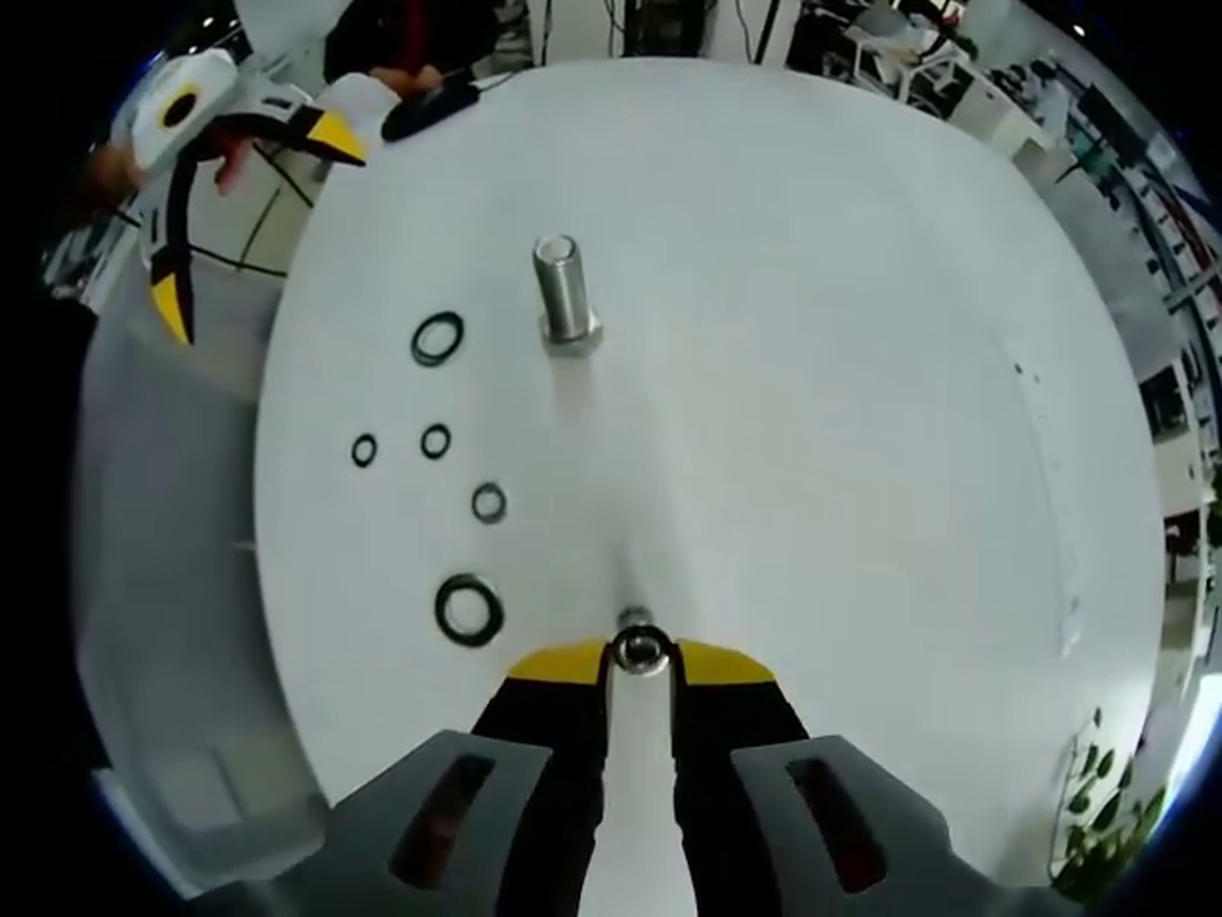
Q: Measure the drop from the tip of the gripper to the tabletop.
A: 4.6 cm
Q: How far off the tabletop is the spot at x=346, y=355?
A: 0.0 cm
